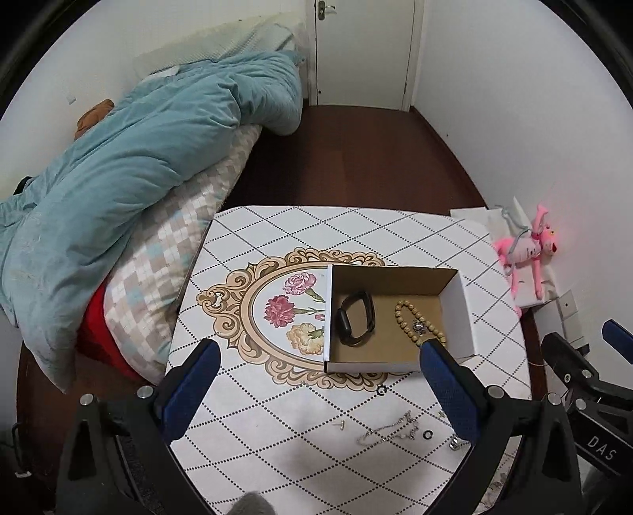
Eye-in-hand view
The image puts the spot at x=443, y=334 at a depth of 30.3 centimeters.
Comparing the spot at x=465, y=348 with the spot at x=273, y=296, the nearer to the camera is the spot at x=465, y=348.
Ranking the spot at x=352, y=178 and the spot at x=200, y=140 by depth, the farther comes out as the spot at x=352, y=178.
distance from the spot at x=117, y=258 to the spot at x=352, y=178 is roughly 113.0 centimeters
